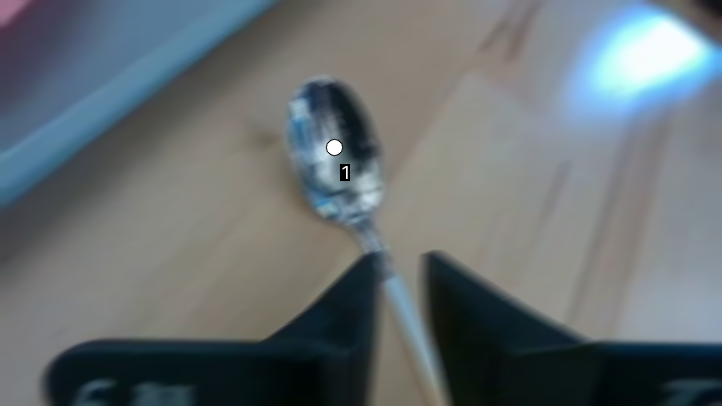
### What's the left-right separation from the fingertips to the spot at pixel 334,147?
I'd say 0.021 m to the left.

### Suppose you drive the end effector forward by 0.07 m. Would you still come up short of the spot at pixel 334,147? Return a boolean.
False

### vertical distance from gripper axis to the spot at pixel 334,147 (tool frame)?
Shift 0.030 m up to line up.

